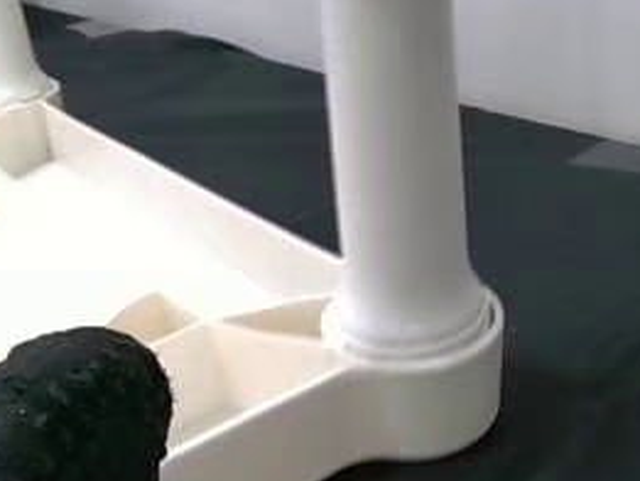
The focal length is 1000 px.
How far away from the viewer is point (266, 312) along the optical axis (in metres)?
0.324

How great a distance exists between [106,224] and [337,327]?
0.186 meters

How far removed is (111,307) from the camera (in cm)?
38.4

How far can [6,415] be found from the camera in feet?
0.251

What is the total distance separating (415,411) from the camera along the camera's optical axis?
29.2 cm

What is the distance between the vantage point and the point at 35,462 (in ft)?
0.241

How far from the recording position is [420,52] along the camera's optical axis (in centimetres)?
26.0

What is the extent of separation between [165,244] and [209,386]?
0.119m

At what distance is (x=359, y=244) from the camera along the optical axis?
286mm

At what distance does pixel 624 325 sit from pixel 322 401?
0.431 ft

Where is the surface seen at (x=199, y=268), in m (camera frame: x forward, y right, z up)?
(0.405, -0.047, -0.012)

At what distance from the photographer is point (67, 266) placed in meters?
0.422

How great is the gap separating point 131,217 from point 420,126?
0.222 metres

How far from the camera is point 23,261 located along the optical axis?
0.428 meters

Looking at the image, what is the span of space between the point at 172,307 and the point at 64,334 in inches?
10.73

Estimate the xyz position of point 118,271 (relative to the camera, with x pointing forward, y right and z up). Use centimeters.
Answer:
(41.2, -8.0, -1.3)

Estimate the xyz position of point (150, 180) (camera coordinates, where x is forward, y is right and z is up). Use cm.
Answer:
(43.9, -7.2, 2.5)
